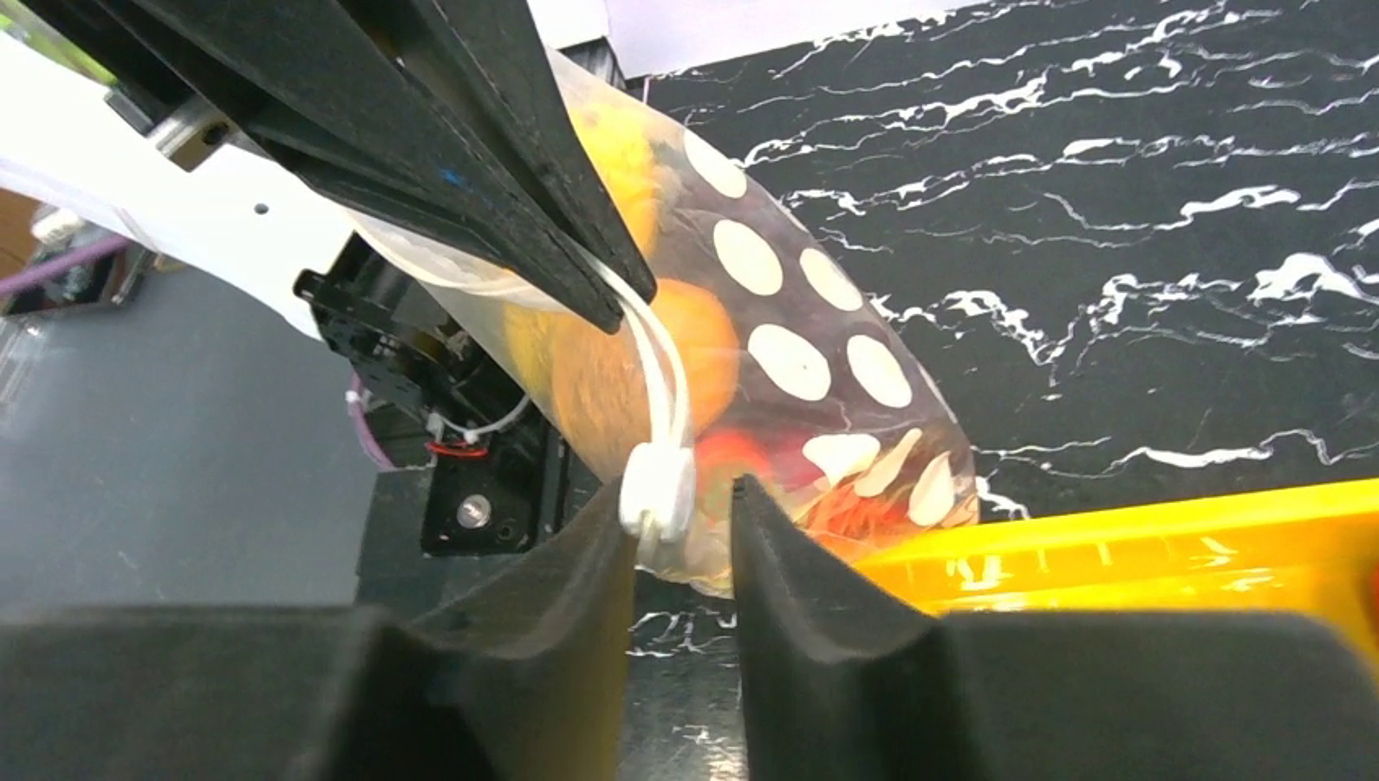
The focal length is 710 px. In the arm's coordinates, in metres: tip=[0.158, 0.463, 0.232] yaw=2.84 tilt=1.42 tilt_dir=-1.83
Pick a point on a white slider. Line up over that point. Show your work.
White slider: pixel (659, 488)
Going straight down, the gripper lands at: (787, 661)
Offset right in the image ≈ 0.008 m (as if seen from straight overhead; perspective puts the point's pixel left of the landing spot)
Offset up in the image ≈ -0.012 m (as if seen from straight overhead; perspective puts the point's pixel above the landing spot)
Image right, in the arm's axes = (cos(yaw), sin(yaw)) = (cos(2.84), sin(2.84)) = (-0.955, 0.297)
Image up, in the arm's axes = (-sin(yaw), cos(yaw)) = (-0.297, -0.955)
Move = offset right × image right + offset up × image up = 0.008 × (-0.955, 0.297) + (-0.012) × (-0.297, -0.955) = (-0.004, 0.014) m
New position = tip + move = (0.158, 0.463) + (-0.004, 0.014) = (0.154, 0.477) m
Length of the move = √((-0.004)² + 0.014²) = 0.015 m
Lined up to begin with (within 0.02 m)? 0.015 < 0.02, so yes
